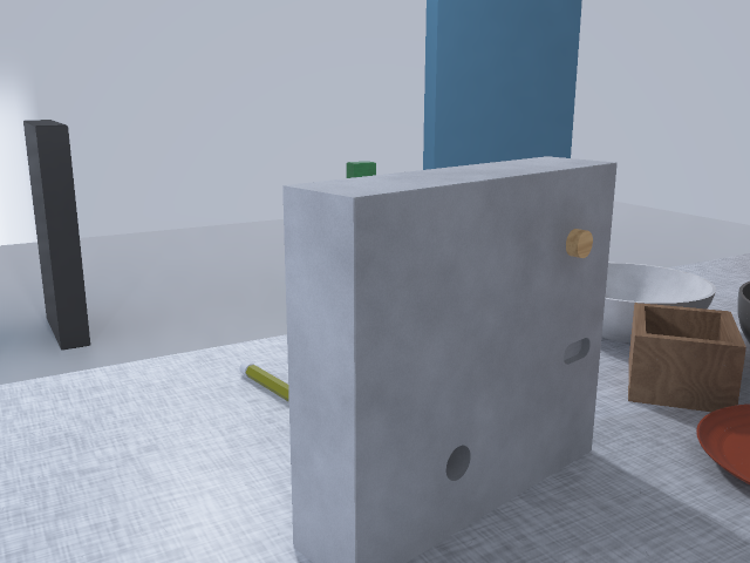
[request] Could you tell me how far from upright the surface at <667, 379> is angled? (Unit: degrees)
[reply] 0
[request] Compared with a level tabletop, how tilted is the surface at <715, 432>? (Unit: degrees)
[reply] 22
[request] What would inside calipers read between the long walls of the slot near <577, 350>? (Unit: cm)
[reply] 1.2
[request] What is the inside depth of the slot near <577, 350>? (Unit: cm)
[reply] 0.5
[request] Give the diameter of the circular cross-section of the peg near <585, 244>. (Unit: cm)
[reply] 1.5
